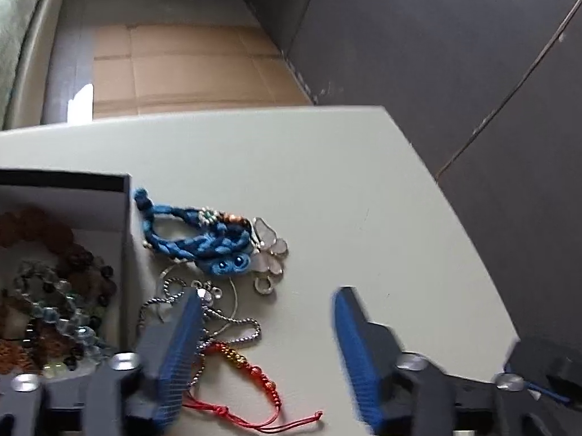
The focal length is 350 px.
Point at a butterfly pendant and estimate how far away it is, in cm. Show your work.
Pixel: (270, 250)
Endpoints: (267, 294), (270, 227)
Apparent size = sqrt((270 - 267)^2 + (294 - 227)^2) = 67 px
Real size ≈ 4.7 cm
Depth = focal length * real size / apparent size = 350 * 4.7 / 67 = 24.6 cm
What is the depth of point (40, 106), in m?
0.63
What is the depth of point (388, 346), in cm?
8.3
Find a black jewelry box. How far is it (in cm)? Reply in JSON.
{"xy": [92, 203], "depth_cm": 17.5}
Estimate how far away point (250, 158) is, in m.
0.28
